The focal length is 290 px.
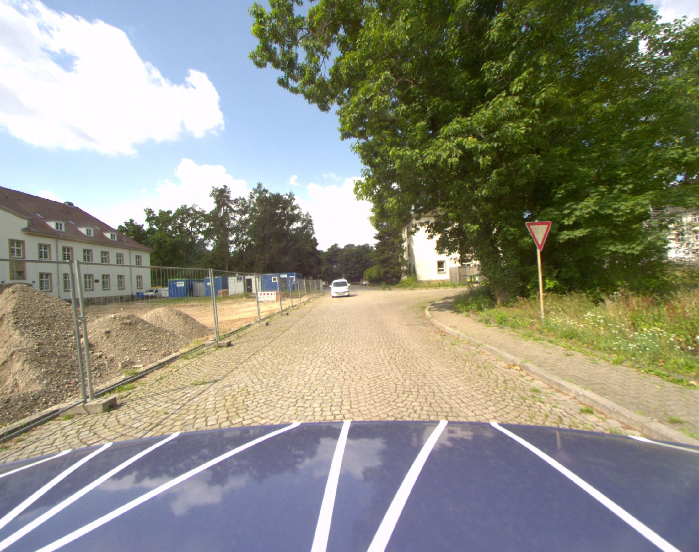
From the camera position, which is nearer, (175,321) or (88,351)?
(88,351)

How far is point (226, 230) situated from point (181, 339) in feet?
180

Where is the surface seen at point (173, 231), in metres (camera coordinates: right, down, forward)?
(-45.28, -11.39, 73.55)

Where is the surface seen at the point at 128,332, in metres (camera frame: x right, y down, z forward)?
(-5.77, 1.48, 7.41)

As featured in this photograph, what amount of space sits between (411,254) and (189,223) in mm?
57968

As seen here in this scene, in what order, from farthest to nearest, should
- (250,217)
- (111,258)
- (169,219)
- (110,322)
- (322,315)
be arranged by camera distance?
1. (169,219)
2. (250,217)
3. (111,258)
4. (322,315)
5. (110,322)

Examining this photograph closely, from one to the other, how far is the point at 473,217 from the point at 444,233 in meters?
1.78

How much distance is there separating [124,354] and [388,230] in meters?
44.9

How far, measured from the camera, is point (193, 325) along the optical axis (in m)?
11.6

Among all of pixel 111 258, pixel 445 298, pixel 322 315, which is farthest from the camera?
pixel 111 258

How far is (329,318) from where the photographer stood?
13.0 meters

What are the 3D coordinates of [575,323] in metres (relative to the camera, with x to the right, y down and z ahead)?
(5.22, 1.09, 6.62)

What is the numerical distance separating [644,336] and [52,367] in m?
10.3

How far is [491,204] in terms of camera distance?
10.8 m

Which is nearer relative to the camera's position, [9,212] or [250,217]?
[9,212]

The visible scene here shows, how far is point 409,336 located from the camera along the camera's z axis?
27.0ft

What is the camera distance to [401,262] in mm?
51871

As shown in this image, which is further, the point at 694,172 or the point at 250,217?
the point at 250,217

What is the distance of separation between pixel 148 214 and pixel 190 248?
1392 centimetres

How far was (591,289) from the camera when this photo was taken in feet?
32.2

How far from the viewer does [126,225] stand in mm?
72477

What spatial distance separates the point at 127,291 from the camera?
49.1m

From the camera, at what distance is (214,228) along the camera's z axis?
73.0m
